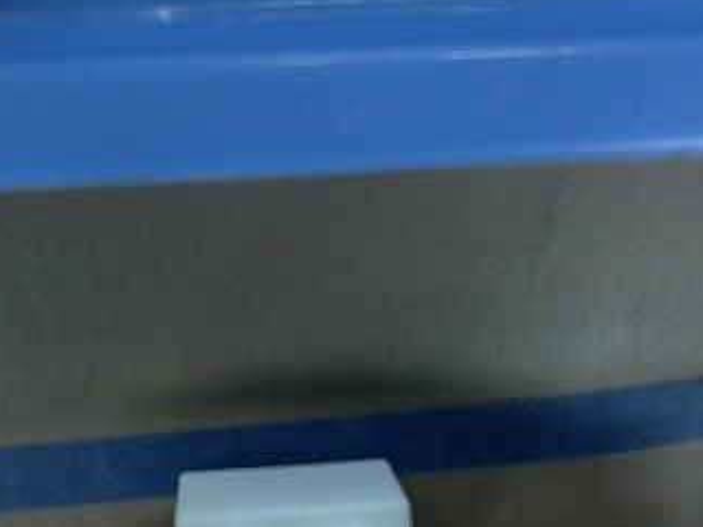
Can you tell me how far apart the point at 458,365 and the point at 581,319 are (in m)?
0.021

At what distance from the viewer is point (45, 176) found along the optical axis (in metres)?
0.123

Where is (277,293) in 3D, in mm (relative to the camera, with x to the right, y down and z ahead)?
(-12, 5, 158)

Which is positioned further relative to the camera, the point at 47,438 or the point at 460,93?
the point at 47,438

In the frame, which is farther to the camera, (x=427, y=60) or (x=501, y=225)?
(x=501, y=225)

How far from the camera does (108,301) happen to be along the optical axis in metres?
0.155

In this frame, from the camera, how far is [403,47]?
0.130m

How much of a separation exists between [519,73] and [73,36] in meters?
0.066

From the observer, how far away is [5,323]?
0.154 m

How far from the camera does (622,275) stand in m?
0.164

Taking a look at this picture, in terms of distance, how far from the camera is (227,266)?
0.514ft

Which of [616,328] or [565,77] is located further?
[616,328]

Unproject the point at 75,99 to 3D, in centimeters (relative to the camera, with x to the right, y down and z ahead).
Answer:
(-3.4, -2.0, 12.3)

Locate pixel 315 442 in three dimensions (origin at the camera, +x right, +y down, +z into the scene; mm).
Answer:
(-6, 28, 161)

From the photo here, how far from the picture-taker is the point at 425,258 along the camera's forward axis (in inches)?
6.30

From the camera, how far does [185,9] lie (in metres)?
0.151

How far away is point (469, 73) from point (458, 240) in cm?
3.8

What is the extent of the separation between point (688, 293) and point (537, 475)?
0.038 meters

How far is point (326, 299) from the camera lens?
0.159 m

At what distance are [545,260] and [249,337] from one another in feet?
0.159

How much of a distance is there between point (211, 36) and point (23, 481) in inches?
2.94
